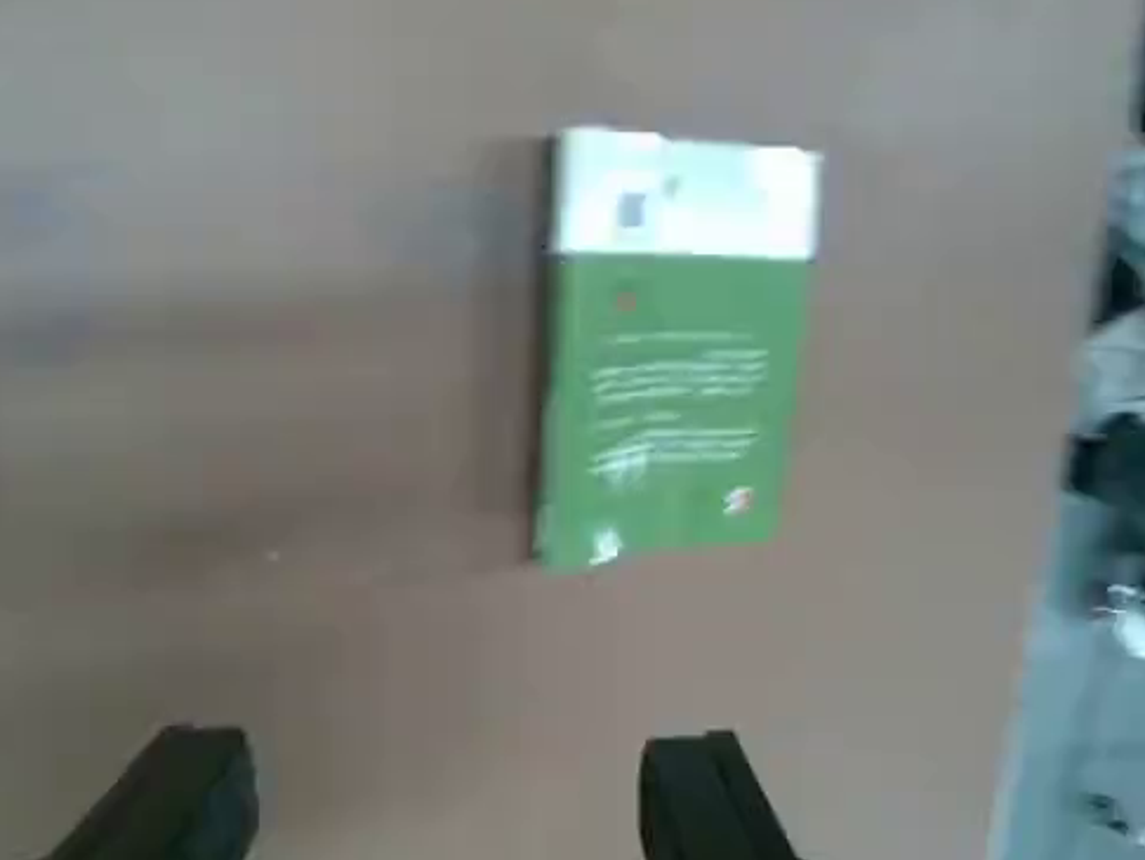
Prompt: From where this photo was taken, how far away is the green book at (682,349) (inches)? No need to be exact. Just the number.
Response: 21

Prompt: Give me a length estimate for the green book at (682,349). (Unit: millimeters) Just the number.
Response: 240

